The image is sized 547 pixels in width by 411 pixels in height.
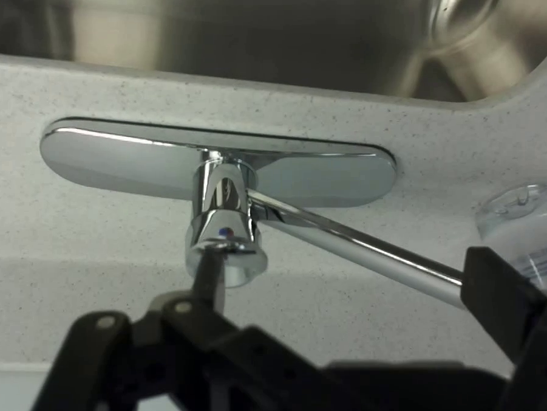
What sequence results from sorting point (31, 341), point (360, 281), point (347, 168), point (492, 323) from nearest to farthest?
1. point (492, 323)
2. point (347, 168)
3. point (31, 341)
4. point (360, 281)

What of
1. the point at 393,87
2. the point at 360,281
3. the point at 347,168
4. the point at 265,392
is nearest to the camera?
the point at 265,392

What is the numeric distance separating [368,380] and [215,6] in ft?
1.194

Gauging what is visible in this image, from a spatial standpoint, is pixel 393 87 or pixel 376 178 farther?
pixel 393 87

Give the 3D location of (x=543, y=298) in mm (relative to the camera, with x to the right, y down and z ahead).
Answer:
(74, 26, 126)

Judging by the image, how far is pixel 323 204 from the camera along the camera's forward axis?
13.88 inches

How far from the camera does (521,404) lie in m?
0.076

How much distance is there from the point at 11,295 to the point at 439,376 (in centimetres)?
38.5

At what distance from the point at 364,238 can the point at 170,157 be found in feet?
0.462

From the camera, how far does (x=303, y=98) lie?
28.6cm

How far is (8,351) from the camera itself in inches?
13.63

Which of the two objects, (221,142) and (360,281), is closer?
(221,142)

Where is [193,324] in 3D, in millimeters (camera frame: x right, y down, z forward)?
(-20, 29, 108)

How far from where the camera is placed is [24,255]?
0.396 metres

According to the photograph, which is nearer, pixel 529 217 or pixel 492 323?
pixel 492 323

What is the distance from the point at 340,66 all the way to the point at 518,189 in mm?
179

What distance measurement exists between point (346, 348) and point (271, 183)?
173 mm

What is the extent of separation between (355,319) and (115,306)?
21.8 centimetres

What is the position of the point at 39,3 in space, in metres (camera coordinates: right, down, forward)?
(-0.187, -0.161, 0.348)

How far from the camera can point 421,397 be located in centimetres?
8.8

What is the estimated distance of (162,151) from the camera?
300 millimetres

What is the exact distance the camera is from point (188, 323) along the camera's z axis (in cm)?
10.8

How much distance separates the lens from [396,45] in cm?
40.2
